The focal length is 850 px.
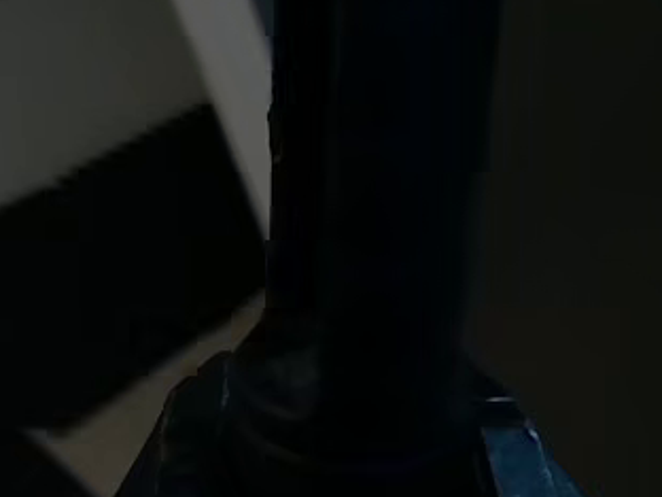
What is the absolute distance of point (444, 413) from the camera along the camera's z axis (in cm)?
7.1

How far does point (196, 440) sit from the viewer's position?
0.240 ft

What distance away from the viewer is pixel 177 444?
0.07 meters

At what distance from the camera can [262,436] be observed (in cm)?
7.2

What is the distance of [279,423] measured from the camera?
0.234ft

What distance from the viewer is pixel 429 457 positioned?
0.07 metres
